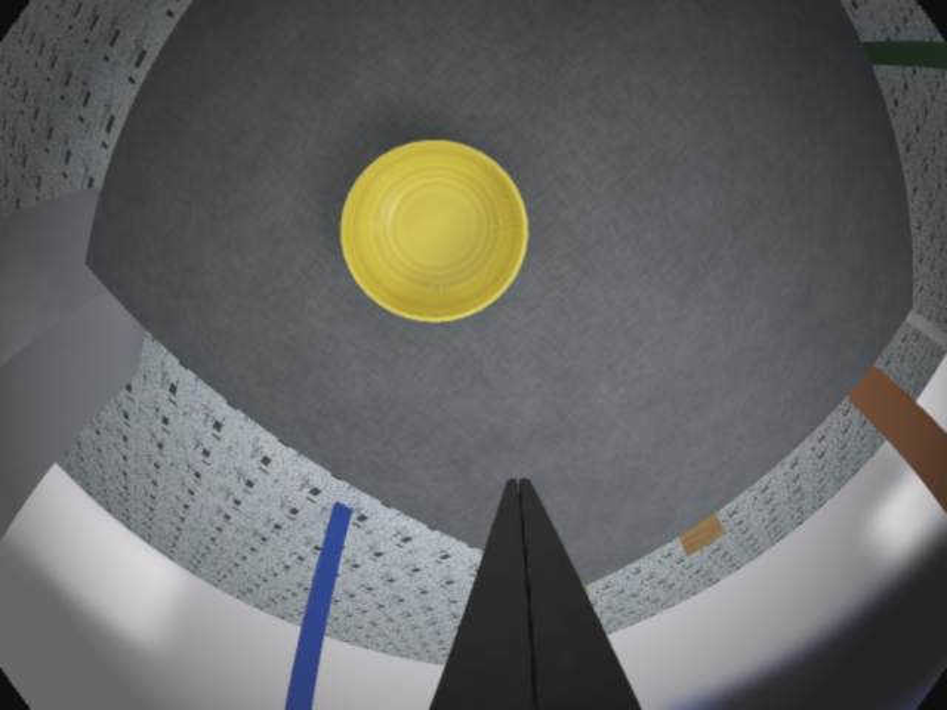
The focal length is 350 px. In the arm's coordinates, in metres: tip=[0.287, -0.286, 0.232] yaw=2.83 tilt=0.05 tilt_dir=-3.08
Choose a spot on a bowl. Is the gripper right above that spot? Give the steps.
Bowl: pixel (434, 231)
Going straight down, the gripper lands at: (486, 294)
Gap right in the image ≈ -0.038 m
Gap up in the image ≈ 0.041 m
Image right, in the arm's axes = (cos(yaw), sin(yaw)) = (cos(2.83), sin(2.83)) = (-0.952, 0.307)
Image up, in the arm's axes = (-sin(yaw), cos(yaw)) = (-0.307, -0.952)
Move = gap right · image right + gap up · image up = -0.038 · (-0.952, 0.307) + 0.041 · (-0.307, -0.952) = (0.024, -0.051) m
New position = tip + move = (0.287, -0.286) + (0.024, -0.051) = (0.311, -0.337) m
Length of the move = √(0.024² + (-0.051)²) = 0.056 m
Lined up (within 0.02 m)? 0.056 ≥ 0.02, so no
